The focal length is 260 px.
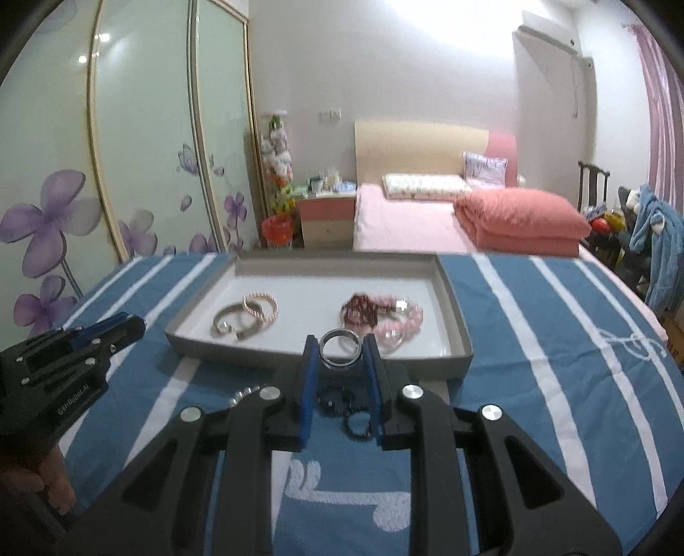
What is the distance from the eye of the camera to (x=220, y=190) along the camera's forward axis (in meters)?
1.590

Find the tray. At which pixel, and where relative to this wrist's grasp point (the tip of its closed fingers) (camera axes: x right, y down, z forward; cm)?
[454,300], offset (12.7, -1.3, 14.9)

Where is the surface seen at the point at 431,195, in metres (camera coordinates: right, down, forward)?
(0.638, -0.587, 1.716)

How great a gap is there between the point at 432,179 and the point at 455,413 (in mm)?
2107

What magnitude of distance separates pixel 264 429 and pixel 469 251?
1.223 meters

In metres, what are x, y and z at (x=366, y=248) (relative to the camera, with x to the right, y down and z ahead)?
(0.113, -0.136, 1.175)

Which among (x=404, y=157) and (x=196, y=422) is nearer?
(x=196, y=422)

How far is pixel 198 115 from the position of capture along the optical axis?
1183 millimetres

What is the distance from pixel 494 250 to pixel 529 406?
3.626 feet

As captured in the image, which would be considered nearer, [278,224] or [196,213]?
[196,213]

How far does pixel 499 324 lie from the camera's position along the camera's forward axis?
279 millimetres

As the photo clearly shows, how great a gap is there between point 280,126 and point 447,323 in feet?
6.955

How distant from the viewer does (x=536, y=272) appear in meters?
0.372

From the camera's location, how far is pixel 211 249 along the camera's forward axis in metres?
1.574

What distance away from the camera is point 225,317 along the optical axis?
32.2 cm

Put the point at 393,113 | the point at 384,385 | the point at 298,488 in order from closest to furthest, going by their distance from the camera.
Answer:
the point at 384,385 < the point at 298,488 < the point at 393,113

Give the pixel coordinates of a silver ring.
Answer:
[340,348]

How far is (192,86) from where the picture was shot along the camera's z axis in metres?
1.072

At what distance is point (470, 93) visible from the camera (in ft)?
5.461
